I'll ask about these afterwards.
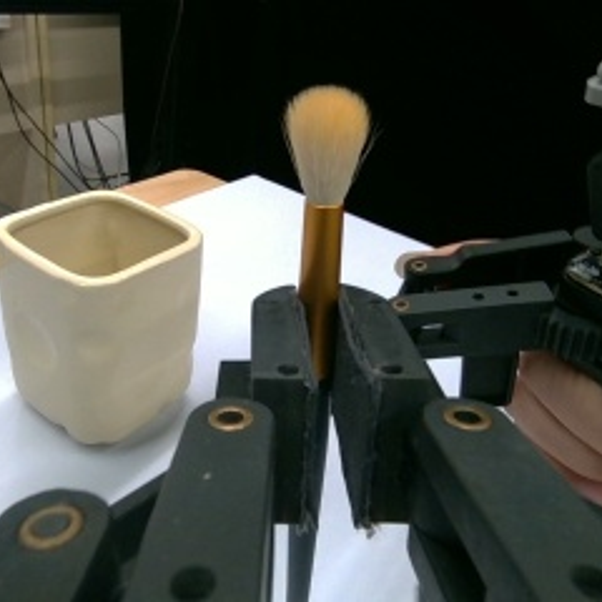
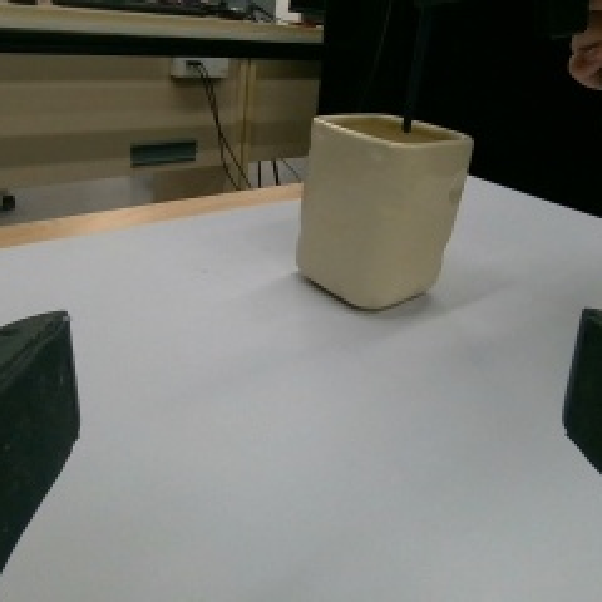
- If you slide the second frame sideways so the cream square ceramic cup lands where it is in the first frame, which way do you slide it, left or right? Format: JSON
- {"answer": "left"}
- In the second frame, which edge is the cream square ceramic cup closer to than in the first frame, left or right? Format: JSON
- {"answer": "right"}
